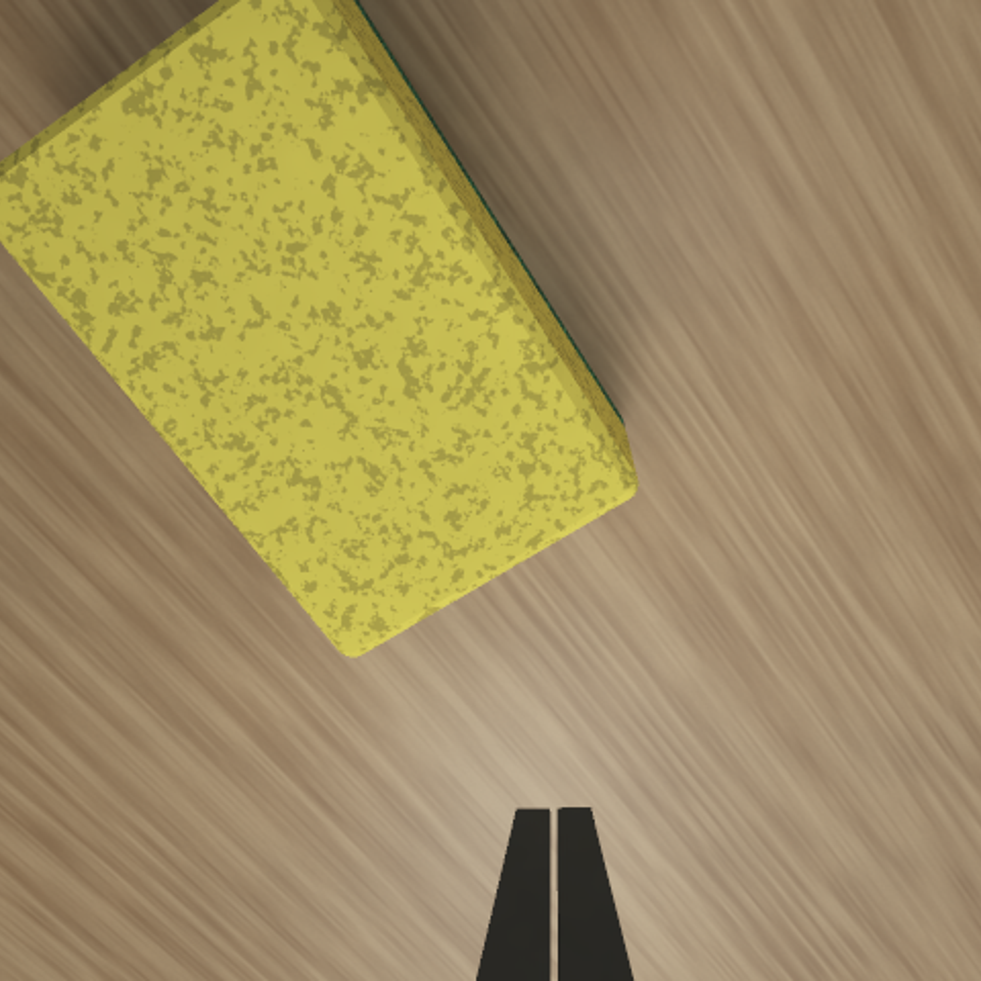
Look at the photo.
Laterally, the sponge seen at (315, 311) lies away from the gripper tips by 3.5 centimeters to the left.
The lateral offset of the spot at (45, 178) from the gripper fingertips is 7.2 centimeters to the left.
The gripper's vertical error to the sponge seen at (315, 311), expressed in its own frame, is 3.7 centimeters up.
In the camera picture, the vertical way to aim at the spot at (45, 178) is up.
